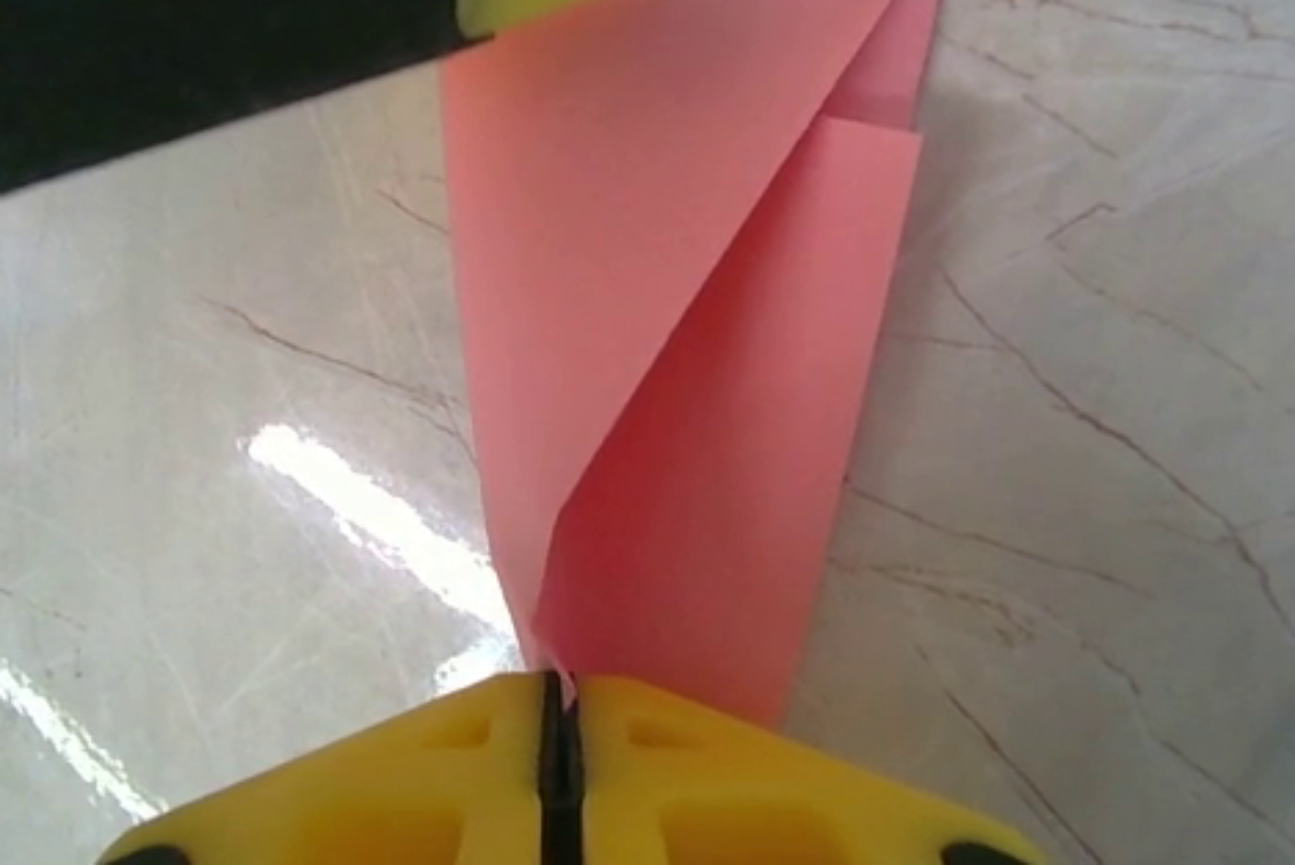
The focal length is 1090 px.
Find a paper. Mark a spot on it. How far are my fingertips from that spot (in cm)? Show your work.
Where the fingertips would meet: pixel (562, 731), depth ≈ 9.3 cm
Paper: pixel (683, 153), depth ≈ 9.1 cm
Ahead = object depth - fingertip depth = 9.1 - 9.3 = -0.2 cm
Right of the fingertips ≈ 1.0 cm
Down from the fingertips ≈ -4.9 cm
Straight-line distance = √(ahead² + right² + down²) = √((-0.2)² + 1.0² + (-4.9)²) = 5.0 cm
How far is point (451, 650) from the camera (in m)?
0.104
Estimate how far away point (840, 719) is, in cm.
9.0
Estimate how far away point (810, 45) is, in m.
0.087
